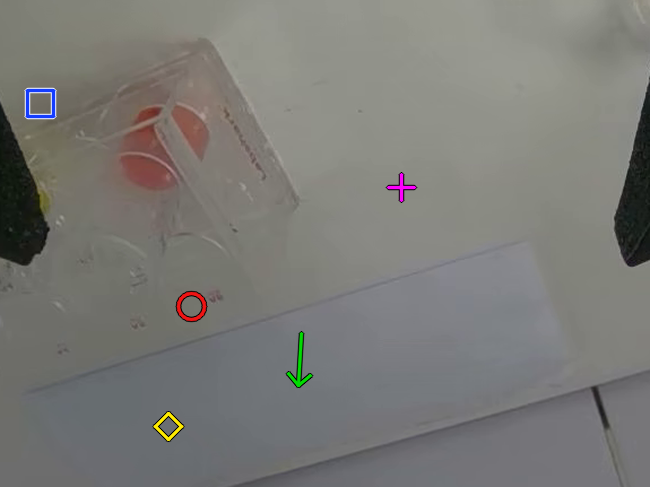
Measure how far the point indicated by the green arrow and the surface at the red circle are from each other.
76 mm
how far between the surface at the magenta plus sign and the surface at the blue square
166 mm
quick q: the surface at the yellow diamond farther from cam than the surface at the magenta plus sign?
yep
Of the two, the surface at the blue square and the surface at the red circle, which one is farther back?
the surface at the red circle
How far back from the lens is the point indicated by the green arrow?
414 mm
